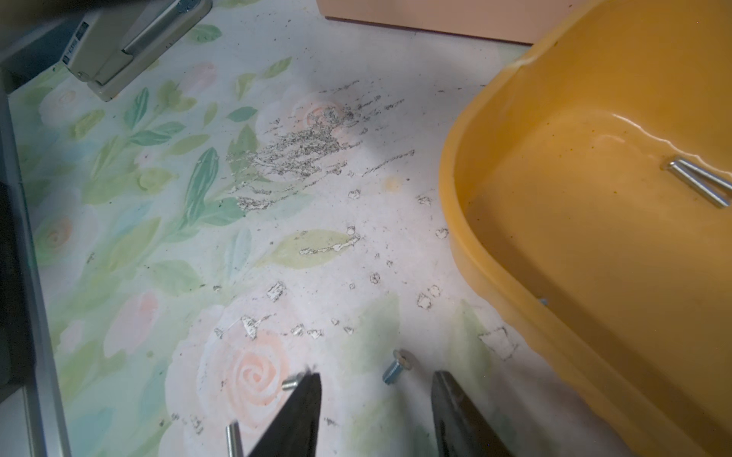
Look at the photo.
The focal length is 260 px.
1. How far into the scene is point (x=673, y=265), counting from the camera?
Looking through the camera, point (x=673, y=265) is about 13.2 cm away.
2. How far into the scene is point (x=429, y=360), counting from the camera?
Looking through the camera, point (x=429, y=360) is about 13.6 cm away.
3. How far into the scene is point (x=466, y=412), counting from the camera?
Looking through the camera, point (x=466, y=412) is about 7.3 cm away.
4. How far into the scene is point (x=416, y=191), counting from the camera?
Looking through the camera, point (x=416, y=191) is about 17.1 cm away.
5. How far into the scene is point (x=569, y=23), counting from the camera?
Looking through the camera, point (x=569, y=23) is about 11.4 cm away.
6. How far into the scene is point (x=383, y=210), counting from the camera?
Looking through the camera, point (x=383, y=210) is about 17.0 cm away.
